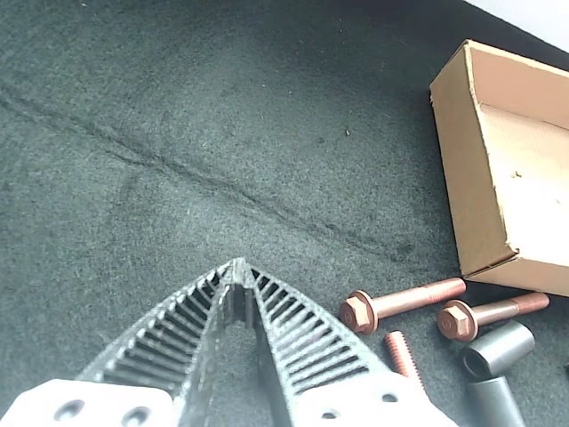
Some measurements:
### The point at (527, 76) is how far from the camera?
About 11.0 in.

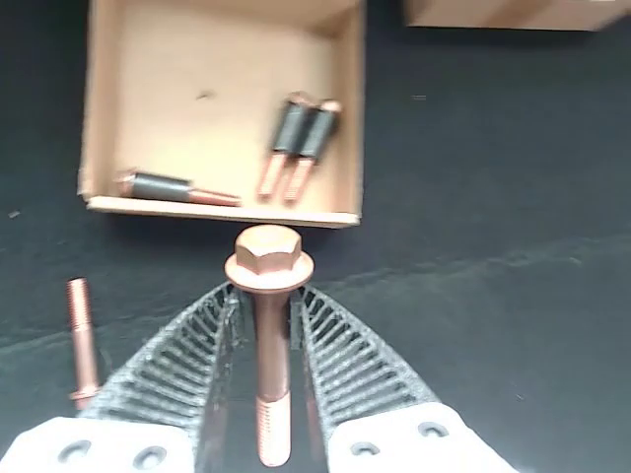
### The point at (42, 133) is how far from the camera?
About 10.7 in.

